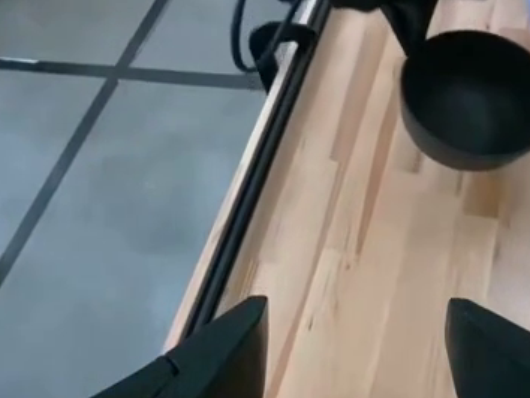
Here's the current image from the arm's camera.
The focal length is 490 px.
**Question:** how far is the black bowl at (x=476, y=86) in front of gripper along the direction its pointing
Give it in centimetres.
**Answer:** 41.5

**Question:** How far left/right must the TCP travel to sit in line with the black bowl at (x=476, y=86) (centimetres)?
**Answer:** right by 14.4

